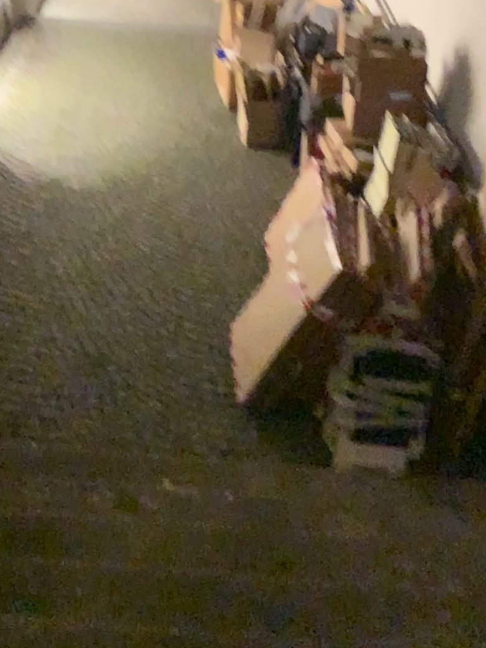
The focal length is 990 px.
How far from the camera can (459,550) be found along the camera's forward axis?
3.56 m

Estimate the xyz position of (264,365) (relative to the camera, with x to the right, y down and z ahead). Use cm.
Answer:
(9, 18, 447)

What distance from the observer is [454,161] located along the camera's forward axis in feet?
16.0

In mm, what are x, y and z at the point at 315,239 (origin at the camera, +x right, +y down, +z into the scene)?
(341, -398, 4669)

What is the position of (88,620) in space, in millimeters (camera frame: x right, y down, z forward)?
(-431, 818, 2807)

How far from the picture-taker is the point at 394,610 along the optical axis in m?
3.05

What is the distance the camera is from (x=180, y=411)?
4.60 metres

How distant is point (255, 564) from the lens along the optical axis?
3261 millimetres

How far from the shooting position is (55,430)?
430 centimetres

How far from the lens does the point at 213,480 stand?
4018 millimetres

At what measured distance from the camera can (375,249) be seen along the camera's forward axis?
4398mm

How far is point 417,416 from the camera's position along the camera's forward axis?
14.0 ft
